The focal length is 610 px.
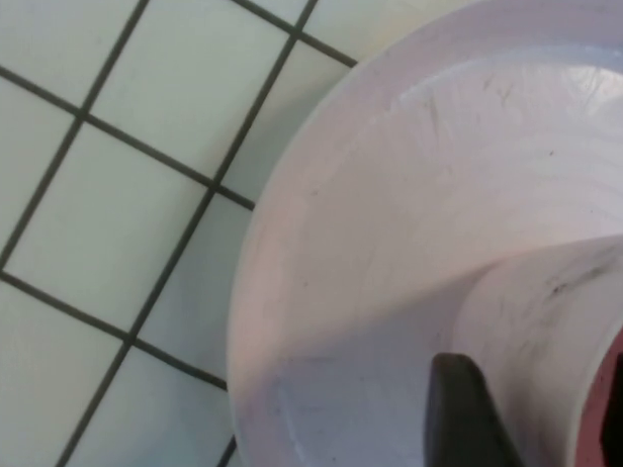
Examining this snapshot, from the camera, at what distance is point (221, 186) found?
0.680ft

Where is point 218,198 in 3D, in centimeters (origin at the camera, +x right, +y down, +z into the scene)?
(-3.1, -1.2, 20.8)

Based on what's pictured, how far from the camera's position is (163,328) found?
0.207 meters

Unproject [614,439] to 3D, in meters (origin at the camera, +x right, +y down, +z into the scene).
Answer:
(0.057, 0.039, 0.115)

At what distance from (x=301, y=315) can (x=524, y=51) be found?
0.360 feet

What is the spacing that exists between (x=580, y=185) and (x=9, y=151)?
7.27 inches

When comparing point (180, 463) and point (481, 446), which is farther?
point (180, 463)

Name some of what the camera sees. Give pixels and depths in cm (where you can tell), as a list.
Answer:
- plate (391,177): 19.6 cm
- cup (537,307)

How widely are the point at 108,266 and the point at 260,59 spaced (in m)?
0.086

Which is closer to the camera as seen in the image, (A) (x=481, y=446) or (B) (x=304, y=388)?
(A) (x=481, y=446)

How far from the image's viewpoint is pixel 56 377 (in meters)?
0.203

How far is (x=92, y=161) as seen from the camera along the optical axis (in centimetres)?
20.4

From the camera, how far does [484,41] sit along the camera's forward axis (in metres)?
0.194

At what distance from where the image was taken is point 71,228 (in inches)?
7.99

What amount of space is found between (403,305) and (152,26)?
4.84 inches

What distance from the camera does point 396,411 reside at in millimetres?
196

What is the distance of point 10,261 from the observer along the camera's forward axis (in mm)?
202
